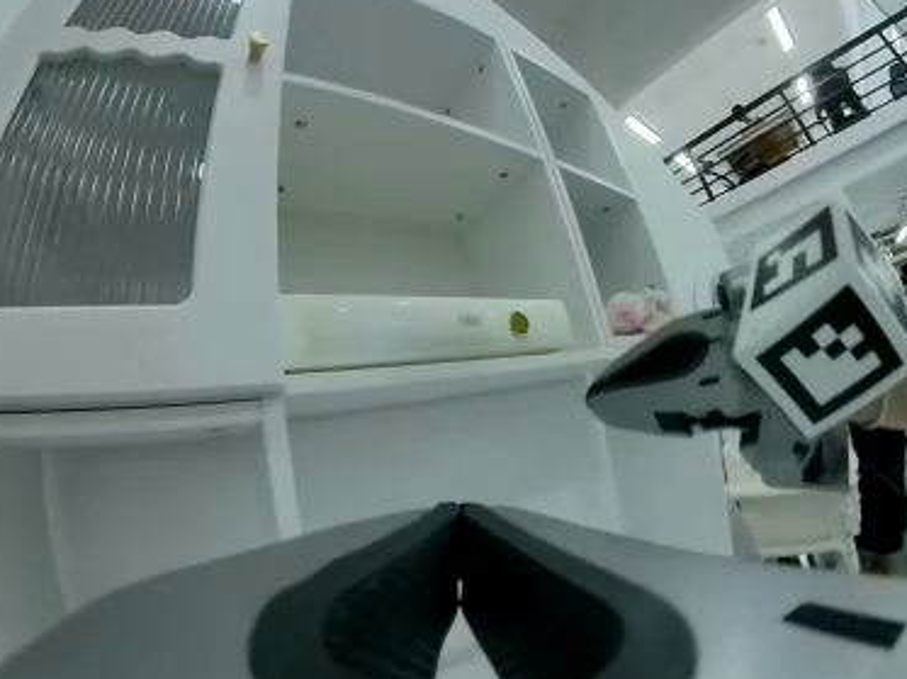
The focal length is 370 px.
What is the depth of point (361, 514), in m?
0.450
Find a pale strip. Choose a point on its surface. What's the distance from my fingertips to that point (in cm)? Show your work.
Where the fingertips would meet: pixel (475, 489), depth: about 11.0 cm
Pale strip: pixel (404, 334), depth: about 30.1 cm
Forward = object depth - fingertip depth = 30.1 - 11.0 = 19.1 cm
Right of the fingertips: about -4.6 cm
Down from the fingertips: about -4.2 cm
Total distance = sqrt(forward^2 + right^2 + down^2) = sqrt(19.1^2 + (-4.6)^2 + (-4.2)^2) = 20.1 cm
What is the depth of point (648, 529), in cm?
66.5
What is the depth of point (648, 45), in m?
3.674
